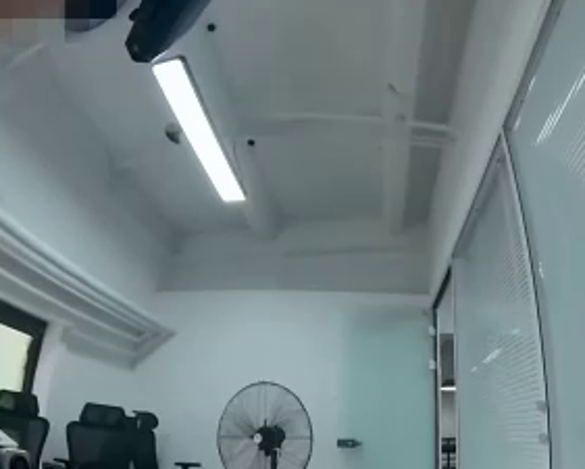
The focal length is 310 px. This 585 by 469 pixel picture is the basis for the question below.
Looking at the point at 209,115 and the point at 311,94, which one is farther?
the point at 311,94

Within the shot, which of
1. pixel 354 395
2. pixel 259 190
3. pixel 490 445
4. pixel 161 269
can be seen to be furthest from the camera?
pixel 161 269

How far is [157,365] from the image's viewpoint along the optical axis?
3.280 metres

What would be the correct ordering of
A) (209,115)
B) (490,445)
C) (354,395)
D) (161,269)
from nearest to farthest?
(490,445)
(209,115)
(354,395)
(161,269)

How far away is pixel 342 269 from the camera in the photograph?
3.363 metres

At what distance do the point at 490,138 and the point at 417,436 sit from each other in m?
2.367

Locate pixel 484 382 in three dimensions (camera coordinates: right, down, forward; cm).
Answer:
(85.3, 64.7, 113.7)

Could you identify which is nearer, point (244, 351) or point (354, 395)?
point (354, 395)

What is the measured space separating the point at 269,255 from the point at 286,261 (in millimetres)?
225

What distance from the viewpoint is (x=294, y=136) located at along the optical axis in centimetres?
294.4

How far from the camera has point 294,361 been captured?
113.33 inches

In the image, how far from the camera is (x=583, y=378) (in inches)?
18.23

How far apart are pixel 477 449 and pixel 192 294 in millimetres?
3277

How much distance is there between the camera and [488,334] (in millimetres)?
1192

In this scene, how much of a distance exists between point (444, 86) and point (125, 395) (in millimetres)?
4189

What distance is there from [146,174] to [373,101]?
2319 millimetres

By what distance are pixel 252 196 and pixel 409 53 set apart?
1925mm

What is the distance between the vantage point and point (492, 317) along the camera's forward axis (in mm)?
1179

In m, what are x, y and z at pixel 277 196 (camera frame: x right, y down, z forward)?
(-0.160, -0.405, 3.667)

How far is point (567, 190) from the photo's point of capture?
68.6 cm

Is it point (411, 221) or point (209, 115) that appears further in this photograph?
point (411, 221)

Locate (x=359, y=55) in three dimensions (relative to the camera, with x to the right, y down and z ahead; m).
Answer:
(0.397, -1.315, 2.291)

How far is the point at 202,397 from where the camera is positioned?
2930mm
